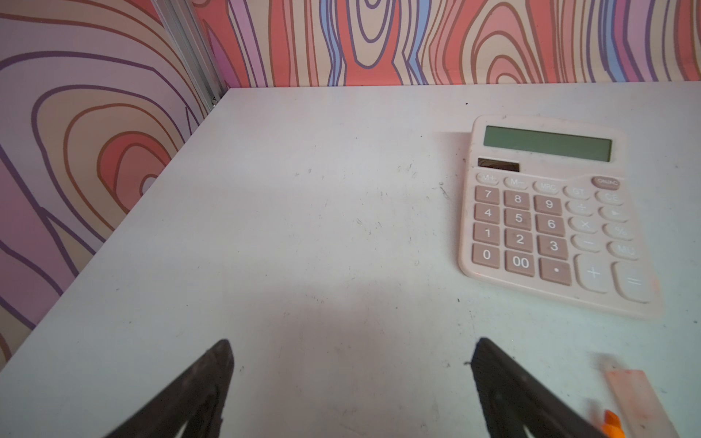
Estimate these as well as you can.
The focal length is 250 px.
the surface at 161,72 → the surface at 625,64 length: 665 mm.
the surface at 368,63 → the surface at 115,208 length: 388 mm.
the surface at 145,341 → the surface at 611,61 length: 624 mm.
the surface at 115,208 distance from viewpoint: 289 mm.
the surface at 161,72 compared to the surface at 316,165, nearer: The surface at 316,165.
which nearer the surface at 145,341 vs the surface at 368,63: The surface at 145,341.
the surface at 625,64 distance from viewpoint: 359 mm.
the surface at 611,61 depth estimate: 357 mm.
